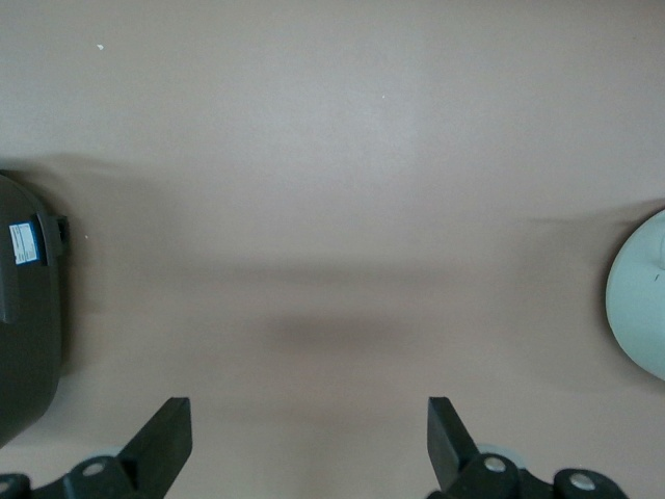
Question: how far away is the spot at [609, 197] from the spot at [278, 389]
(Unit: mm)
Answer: Roughly 523 mm in a straight line.

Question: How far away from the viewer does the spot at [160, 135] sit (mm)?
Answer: It's roughly 528 mm from the lens.

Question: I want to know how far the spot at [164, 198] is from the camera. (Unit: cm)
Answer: 54.1 cm or so.

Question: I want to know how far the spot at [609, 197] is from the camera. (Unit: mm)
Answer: The depth is 527 mm.

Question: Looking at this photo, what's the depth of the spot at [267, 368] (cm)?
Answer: About 57.7 cm.

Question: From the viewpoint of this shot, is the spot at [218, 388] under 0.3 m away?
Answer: nope

